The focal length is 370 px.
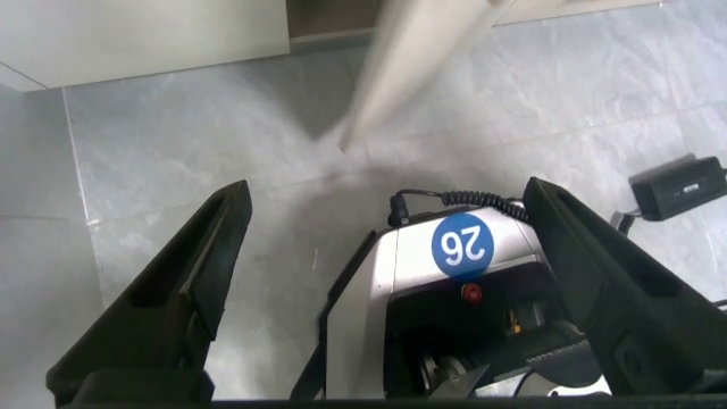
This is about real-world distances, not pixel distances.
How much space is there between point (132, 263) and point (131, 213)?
0.09 meters

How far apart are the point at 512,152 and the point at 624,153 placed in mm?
305

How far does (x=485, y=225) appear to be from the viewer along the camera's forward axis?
0.51 metres

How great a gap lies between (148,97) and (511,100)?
745 mm

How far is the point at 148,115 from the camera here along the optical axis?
0.65m

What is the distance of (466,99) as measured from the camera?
0.79 metres

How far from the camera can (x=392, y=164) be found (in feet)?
2.44

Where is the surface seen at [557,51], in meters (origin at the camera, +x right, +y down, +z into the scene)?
(0.470, -0.380, 0.845)

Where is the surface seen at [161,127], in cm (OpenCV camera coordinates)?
(-36.2, -15.4, 65.9)

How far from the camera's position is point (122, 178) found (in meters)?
0.64

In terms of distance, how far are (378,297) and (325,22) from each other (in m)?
0.48

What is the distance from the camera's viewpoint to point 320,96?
0.72m

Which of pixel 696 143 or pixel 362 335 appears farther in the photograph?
pixel 696 143

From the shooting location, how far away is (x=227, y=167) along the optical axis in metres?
0.68

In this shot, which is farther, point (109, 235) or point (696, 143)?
point (696, 143)

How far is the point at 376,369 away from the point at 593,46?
0.92m

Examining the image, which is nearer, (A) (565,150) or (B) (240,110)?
(B) (240,110)

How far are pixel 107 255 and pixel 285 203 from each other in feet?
1.04

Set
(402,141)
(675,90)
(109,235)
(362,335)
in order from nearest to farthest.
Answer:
(362,335) < (109,235) < (402,141) < (675,90)

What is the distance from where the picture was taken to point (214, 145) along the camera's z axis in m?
0.68

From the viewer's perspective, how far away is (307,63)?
2.368ft

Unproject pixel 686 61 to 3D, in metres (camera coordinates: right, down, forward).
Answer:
(0.861, -0.394, 0.923)

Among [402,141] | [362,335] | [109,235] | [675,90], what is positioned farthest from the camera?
[675,90]
